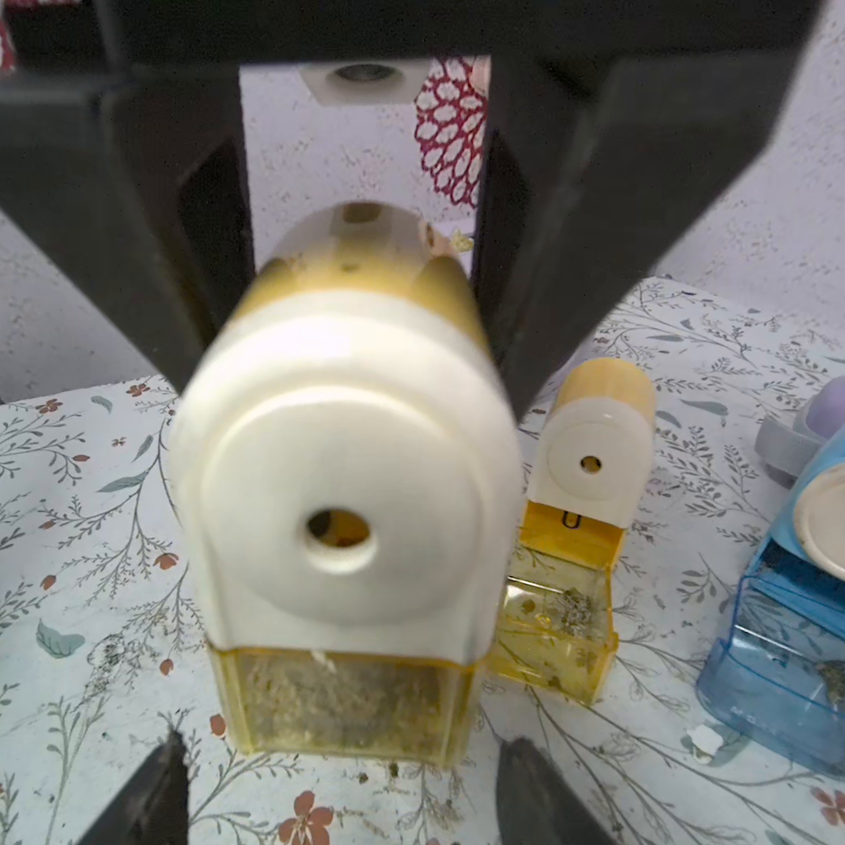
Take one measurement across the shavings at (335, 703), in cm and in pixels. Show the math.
Real size ≈ 3.8 cm
Edges: (240, 697), (463, 713)
Apparent size = √((463 − 240)² + (713 − 697)²) = 224 px
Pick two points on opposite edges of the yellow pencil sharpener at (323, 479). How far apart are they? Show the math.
Real size ≈ 4.4 cm
Edges: (171, 469), (522, 492)
Apparent size = √((522 − 171)² + (492 − 469)²) = 352 px
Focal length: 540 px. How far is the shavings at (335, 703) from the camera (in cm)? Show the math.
Distance = focal length × real size ÷ apparent size = 540 × 3.8 ÷ 224 = 9.2 cm
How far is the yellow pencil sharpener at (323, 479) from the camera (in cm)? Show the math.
Distance = focal length × real size ÷ apparent size = 540 × 4.4 ÷ 352 = 6.8 cm
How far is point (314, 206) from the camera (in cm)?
50.1
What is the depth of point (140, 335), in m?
0.08
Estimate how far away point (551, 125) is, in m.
0.07
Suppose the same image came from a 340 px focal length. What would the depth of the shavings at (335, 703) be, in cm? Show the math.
Distance = focal length × real size ÷ apparent size = 340 × 3.8 ÷ 224 = 5.8 cm
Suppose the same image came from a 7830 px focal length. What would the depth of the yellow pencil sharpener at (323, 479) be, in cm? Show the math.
Distance = focal length × real size ÷ apparent size = 7830 × 4.4 ÷ 352 = 97.9 cm
